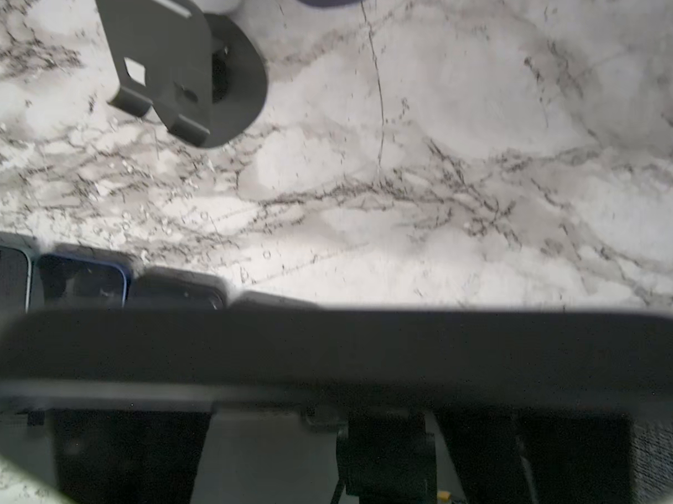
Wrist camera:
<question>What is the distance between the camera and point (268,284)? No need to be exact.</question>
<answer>274 millimeters</answer>
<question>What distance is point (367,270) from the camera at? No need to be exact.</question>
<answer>274 millimeters</answer>
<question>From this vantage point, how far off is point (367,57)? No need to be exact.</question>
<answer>256 millimeters</answer>
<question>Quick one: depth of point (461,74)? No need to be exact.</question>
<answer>259 millimeters</answer>
